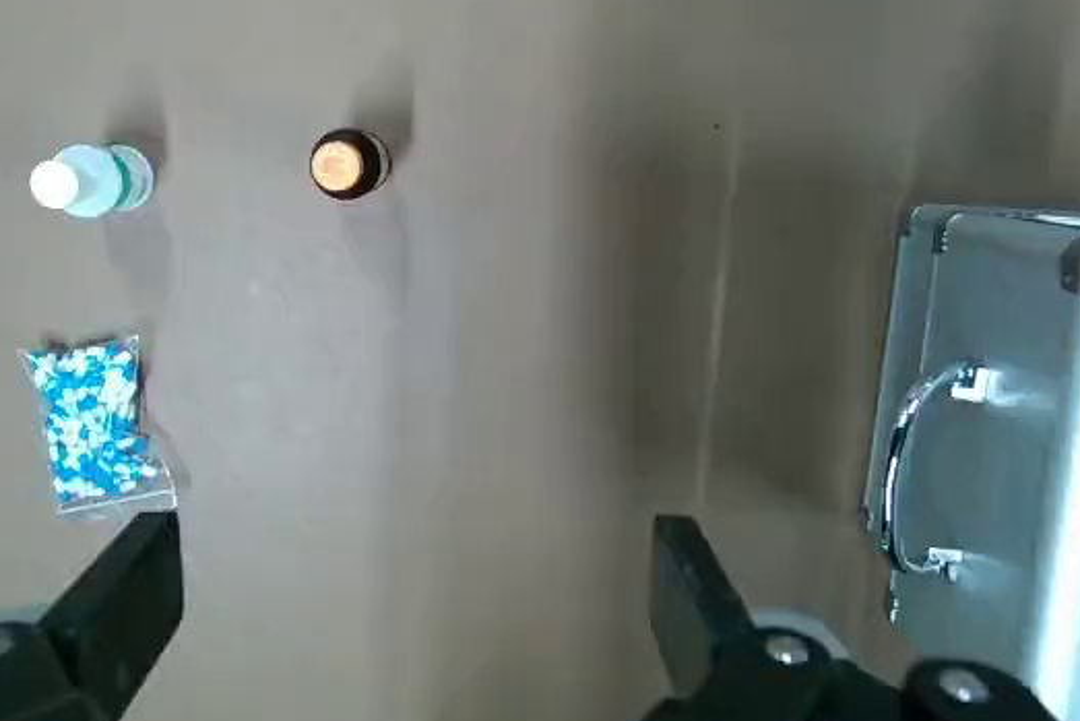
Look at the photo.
Scanning the photo from the right edge inward, does the white bottle at (85, 182) show up earlier than the curved chrome handle?
a. yes b. no
b
If you walked around to the far side and faced the camera, would the blue-speckled pill packet at (104, 467) be on your right or left relative to the curved chrome handle?
a. left b. right
b
Towing the blue-speckled pill packet at (104, 467) and the curved chrome handle away from the lens together, is the curved chrome handle the trailing one?
a. no b. yes
b
